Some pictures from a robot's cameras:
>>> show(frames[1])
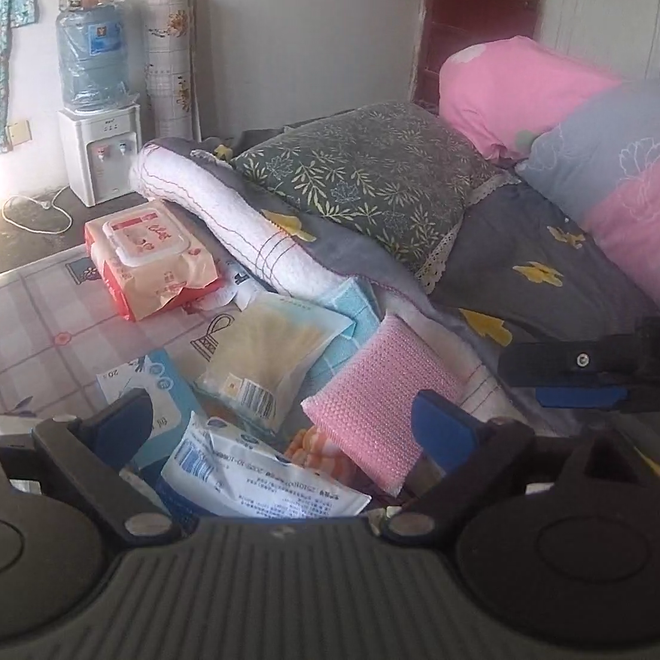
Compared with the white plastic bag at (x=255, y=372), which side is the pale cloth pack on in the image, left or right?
Left

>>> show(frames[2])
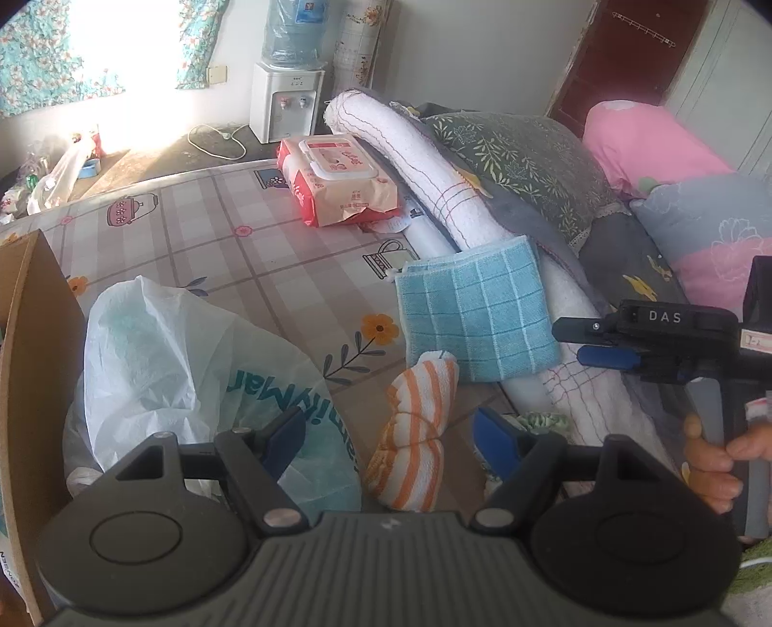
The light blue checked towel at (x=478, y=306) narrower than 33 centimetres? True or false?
True

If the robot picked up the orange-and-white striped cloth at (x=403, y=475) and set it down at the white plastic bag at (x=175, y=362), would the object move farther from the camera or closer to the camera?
Closer

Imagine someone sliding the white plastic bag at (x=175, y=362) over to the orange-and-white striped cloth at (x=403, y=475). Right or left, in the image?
Right

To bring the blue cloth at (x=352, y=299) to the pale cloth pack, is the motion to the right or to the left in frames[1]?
Left

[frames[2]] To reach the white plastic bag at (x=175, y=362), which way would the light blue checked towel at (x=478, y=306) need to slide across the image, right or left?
Left

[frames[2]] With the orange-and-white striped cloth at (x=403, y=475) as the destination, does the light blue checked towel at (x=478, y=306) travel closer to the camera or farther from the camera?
Closer

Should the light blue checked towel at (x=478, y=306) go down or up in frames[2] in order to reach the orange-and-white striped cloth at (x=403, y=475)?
Down

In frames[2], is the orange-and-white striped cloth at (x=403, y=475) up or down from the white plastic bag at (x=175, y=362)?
Down

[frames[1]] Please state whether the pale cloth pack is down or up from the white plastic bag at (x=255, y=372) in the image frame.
Up

